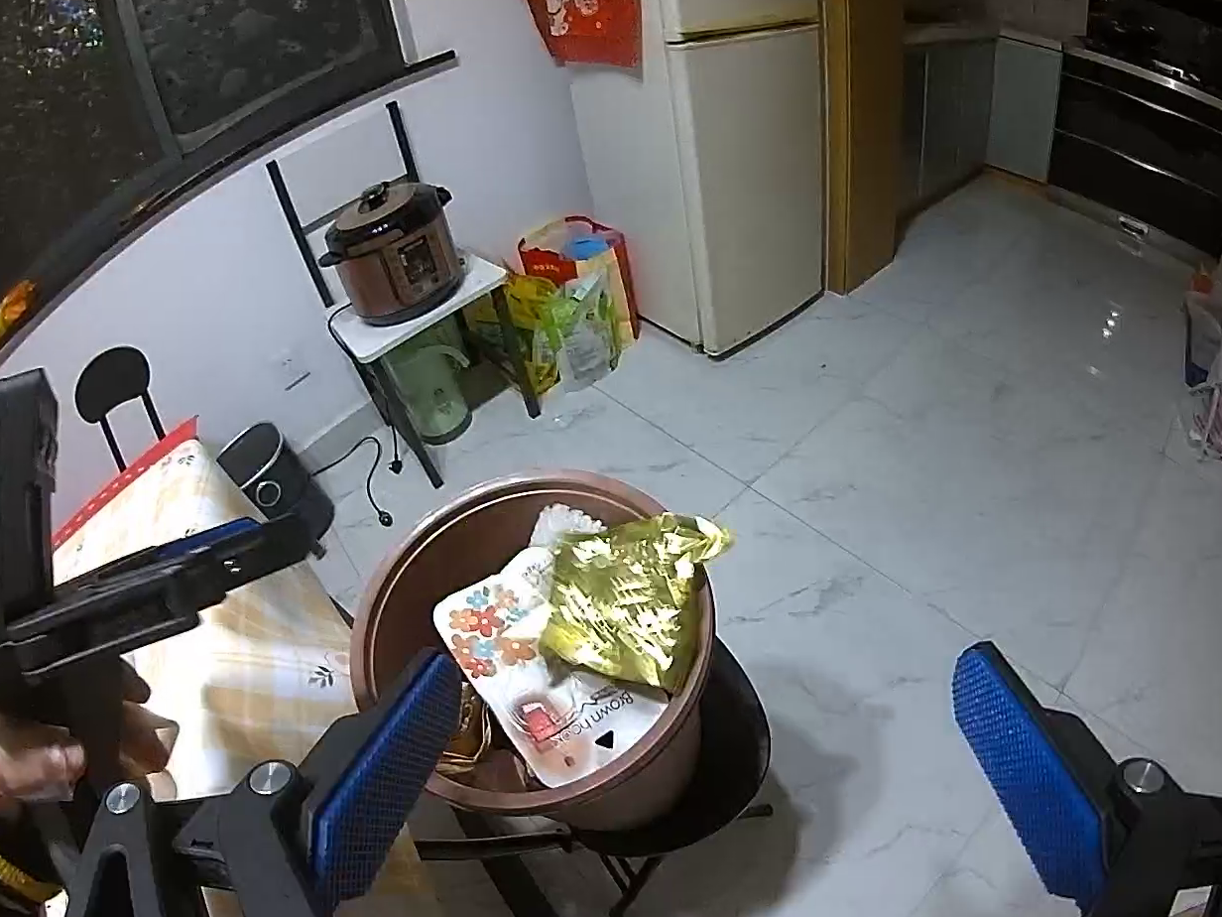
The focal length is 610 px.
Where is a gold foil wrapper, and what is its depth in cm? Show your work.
Location: (625, 613)
Edge pixels: (552, 563), (696, 611)
Span in pixels = √((696 - 552)² + (611 - 563)²) = 152 px
Real span ≈ 9.5 cm
Distance = focal length · real span / span in pixels = 610 · 9.5 / 152 = 38.1 cm
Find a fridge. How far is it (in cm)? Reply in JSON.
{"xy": [702, 143], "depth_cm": 119.4}
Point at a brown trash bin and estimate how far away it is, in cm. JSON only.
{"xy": [465, 542], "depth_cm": 45.9}
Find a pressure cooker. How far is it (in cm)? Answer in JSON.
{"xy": [388, 246], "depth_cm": 103.4}
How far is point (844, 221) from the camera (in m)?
1.630
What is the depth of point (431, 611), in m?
0.440
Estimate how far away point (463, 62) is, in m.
1.228
